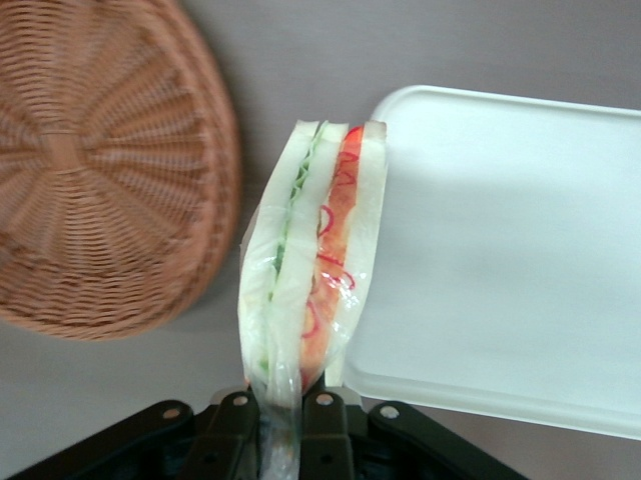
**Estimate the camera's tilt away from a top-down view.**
approximately 20 degrees

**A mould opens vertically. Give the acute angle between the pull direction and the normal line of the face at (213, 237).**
approximately 52 degrees

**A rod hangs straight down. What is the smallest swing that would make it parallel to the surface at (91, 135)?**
approximately 89 degrees

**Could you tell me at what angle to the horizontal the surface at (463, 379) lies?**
approximately 0 degrees

